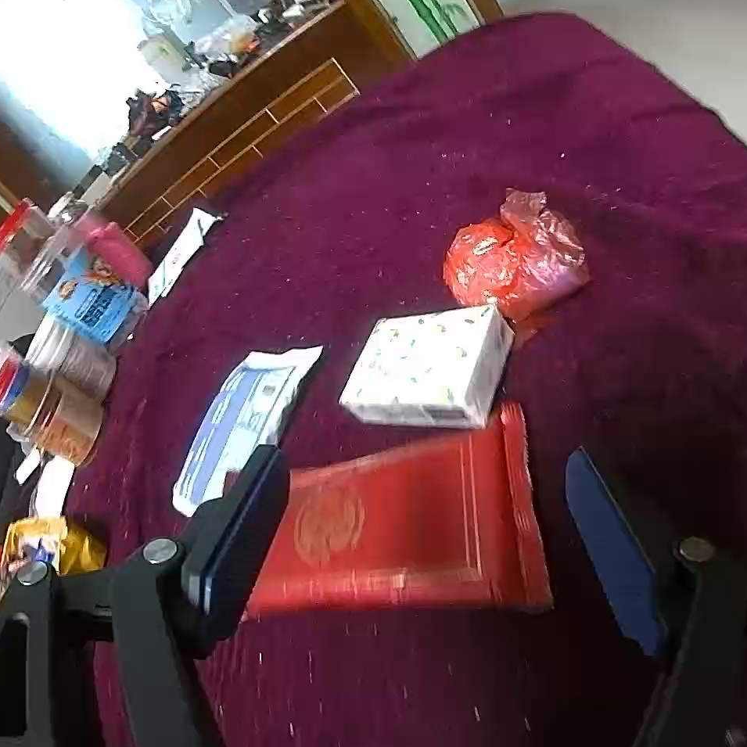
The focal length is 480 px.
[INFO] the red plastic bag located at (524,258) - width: 0.064 meters
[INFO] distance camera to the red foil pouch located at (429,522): 0.171 meters
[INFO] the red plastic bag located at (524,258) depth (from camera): 0.211 meters
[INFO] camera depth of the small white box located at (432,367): 0.206 meters
